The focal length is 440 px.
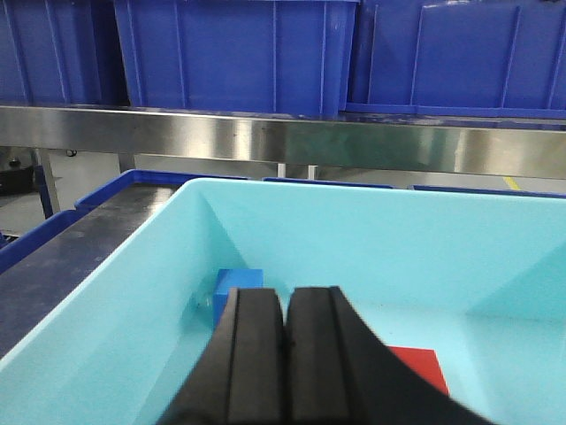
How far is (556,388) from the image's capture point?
0.277 metres

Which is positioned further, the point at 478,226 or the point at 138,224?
the point at 138,224

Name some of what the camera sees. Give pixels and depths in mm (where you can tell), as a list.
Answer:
- light-blue bin (133, 293): 258 mm
- red cube (420, 365)
- blue cube (232, 285)

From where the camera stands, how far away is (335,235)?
0.346 m

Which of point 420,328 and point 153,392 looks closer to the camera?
point 153,392

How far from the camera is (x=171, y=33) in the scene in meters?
0.610

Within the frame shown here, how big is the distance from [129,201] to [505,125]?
0.493m

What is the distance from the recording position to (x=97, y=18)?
0.641 meters

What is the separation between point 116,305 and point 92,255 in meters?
0.219

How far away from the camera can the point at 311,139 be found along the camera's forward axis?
1.830 ft

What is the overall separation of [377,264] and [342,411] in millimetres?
276

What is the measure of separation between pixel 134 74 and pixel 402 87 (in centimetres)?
41.2

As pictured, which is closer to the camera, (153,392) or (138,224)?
(153,392)

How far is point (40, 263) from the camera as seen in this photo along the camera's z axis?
41.9cm

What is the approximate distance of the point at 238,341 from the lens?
8.9cm

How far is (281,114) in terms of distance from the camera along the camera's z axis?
58.6 centimetres

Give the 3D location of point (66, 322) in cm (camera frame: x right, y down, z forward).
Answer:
(-9.9, 5.7, 20.0)

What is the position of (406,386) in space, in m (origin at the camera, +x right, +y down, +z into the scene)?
(0.021, 0.032, 0.075)
